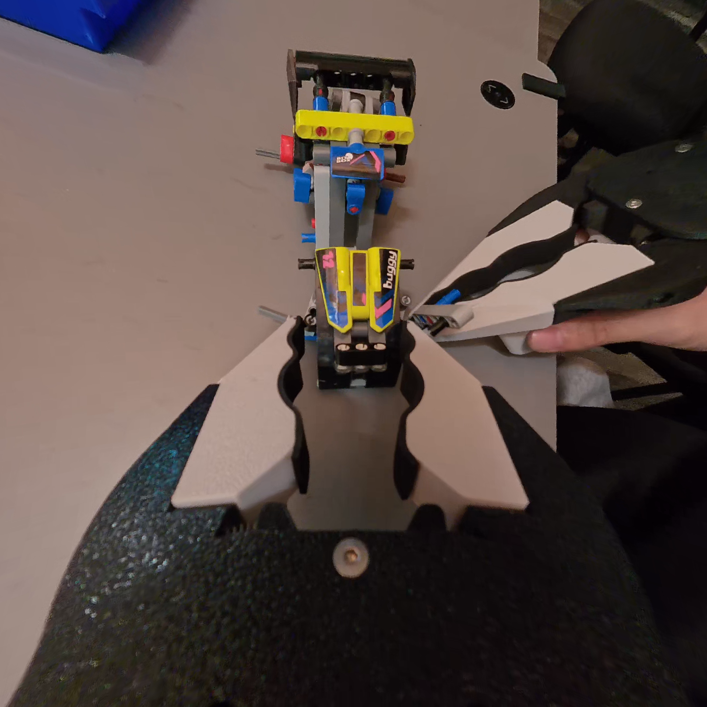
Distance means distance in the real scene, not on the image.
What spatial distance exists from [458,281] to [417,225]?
0.247ft

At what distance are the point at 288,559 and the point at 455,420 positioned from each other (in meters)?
0.053

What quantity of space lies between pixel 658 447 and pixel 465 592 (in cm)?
20.9

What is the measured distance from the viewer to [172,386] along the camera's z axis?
15.4 centimetres

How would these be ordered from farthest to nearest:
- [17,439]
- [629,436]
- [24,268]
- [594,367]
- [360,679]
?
[594,367] > [629,436] > [24,268] > [17,439] > [360,679]

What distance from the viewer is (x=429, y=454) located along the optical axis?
0.237 ft

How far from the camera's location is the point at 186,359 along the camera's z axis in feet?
0.522

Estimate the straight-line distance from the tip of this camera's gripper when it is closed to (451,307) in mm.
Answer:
49

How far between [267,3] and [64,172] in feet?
0.732

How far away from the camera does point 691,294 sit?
0.121 metres

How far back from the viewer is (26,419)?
138 millimetres

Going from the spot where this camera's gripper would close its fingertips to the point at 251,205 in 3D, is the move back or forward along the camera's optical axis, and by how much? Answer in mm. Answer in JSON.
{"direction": "forward", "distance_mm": 40}

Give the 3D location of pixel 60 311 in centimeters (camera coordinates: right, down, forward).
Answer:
(-15.1, -2.2, 15.3)

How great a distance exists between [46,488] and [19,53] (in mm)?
268

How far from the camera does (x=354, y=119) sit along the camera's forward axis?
0.136m

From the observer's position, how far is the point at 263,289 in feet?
0.586

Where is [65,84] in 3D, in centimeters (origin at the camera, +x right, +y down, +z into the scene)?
(-18.4, -17.2, 19.0)

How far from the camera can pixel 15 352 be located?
144 mm

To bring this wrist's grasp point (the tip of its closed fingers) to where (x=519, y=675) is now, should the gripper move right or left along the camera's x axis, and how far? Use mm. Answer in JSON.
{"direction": "right", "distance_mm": 22}

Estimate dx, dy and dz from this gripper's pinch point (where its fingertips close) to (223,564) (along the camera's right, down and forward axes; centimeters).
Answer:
(-2.2, 4.9, -10.4)

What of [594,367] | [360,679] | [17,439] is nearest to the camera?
[360,679]

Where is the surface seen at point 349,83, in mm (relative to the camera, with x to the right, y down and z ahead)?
(-2, -137, 150)

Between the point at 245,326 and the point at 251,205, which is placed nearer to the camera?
the point at 245,326

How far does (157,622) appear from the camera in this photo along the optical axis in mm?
43

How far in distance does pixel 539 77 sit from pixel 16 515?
0.499m

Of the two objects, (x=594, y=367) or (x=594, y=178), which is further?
(x=594, y=367)
